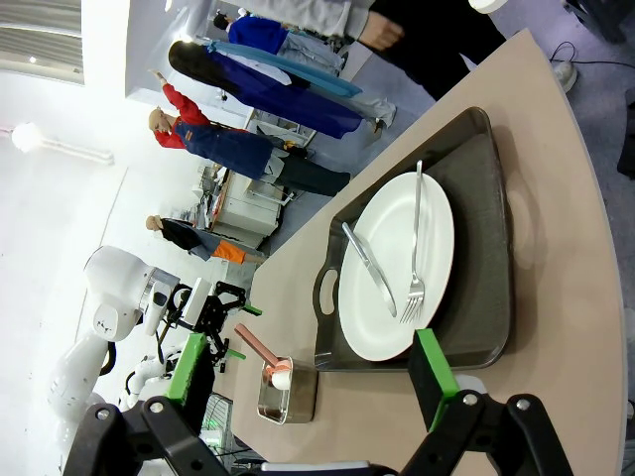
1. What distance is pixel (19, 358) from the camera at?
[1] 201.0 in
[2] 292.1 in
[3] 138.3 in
[3] 138.3 in
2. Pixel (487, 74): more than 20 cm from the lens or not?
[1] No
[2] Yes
[2] Yes
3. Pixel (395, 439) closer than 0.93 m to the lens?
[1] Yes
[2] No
[1] Yes
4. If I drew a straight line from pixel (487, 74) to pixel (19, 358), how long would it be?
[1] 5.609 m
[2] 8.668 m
[1] 5.609 m
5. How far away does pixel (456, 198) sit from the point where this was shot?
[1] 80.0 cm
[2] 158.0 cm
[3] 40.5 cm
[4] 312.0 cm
[3] 40.5 cm
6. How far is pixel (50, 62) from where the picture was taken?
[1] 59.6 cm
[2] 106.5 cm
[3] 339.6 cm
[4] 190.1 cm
[3] 339.6 cm
